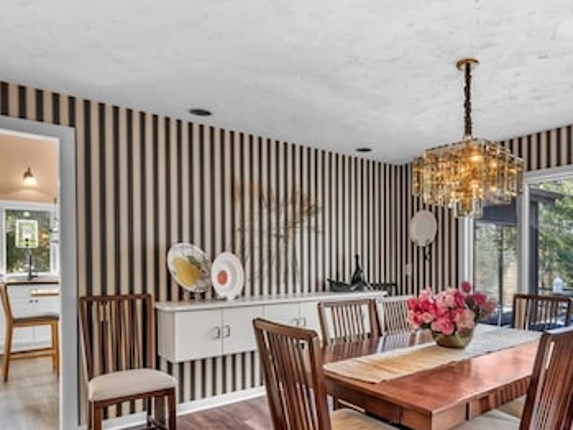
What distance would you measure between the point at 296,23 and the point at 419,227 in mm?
3324

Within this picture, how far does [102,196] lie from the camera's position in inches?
147

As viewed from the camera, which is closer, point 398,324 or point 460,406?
point 460,406

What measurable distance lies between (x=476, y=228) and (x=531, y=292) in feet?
3.08

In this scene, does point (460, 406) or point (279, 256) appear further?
point (279, 256)

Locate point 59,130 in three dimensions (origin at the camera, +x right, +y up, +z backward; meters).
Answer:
(-1.54, 0.57, -3.58)

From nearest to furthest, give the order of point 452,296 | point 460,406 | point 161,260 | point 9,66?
point 460,406 → point 452,296 → point 9,66 → point 161,260

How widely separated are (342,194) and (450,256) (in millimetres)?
1382

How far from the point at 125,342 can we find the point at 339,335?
162 cm

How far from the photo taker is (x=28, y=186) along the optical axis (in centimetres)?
730

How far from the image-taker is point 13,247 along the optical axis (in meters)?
7.16

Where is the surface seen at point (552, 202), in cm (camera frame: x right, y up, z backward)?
(244, 12, -380)

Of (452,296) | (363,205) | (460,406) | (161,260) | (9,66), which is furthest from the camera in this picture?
(363,205)

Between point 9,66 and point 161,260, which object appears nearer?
point 9,66

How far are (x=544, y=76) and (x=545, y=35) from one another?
558mm

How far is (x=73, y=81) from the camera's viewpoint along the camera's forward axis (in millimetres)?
3335

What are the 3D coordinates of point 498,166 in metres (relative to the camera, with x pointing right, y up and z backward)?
(1.22, 0.28, -2.44)

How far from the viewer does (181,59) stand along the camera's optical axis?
9.41 ft

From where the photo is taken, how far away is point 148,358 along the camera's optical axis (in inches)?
145

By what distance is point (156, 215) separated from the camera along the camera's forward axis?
3.96 metres

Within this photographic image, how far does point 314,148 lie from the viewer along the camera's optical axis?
483 cm

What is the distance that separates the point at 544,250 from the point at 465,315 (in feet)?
6.45

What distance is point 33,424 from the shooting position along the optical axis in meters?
3.74
